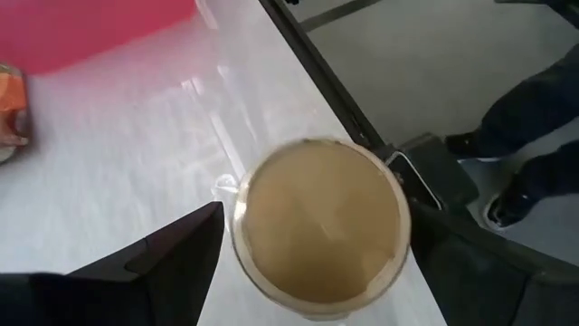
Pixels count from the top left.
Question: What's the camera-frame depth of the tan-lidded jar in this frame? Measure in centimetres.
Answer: 9.9 centimetres

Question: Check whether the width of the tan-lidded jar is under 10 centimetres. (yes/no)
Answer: yes

